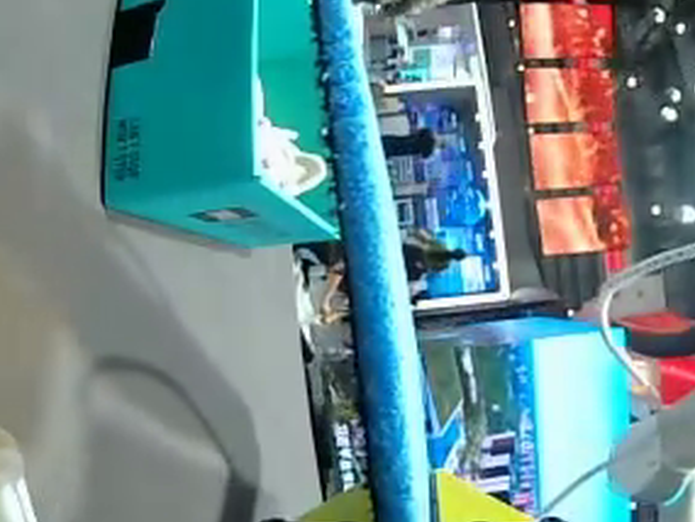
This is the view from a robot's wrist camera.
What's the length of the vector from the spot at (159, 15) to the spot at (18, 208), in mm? The distance is about 210 mm.
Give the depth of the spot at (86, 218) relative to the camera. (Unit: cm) Close to 37.2 cm.
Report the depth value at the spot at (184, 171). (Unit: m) Approximately 0.382 m.
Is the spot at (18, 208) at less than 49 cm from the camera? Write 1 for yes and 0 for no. 1
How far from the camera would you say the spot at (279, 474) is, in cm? Roughly 73.7 cm.
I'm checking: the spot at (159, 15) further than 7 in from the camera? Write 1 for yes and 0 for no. 1
